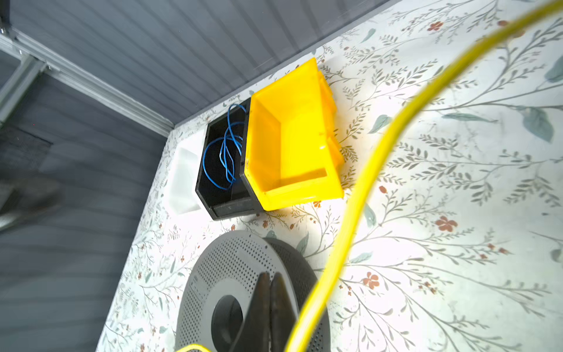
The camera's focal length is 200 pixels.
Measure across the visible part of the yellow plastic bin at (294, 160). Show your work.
Actual size ≈ 18.1 cm
Opposite edges: (281, 78), (299, 203)
Apparent size = sqrt((299 - 281)^2 + (203 - 78)^2) = 126 px
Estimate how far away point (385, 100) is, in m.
0.274
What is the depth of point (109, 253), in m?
0.617
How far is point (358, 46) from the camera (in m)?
0.337
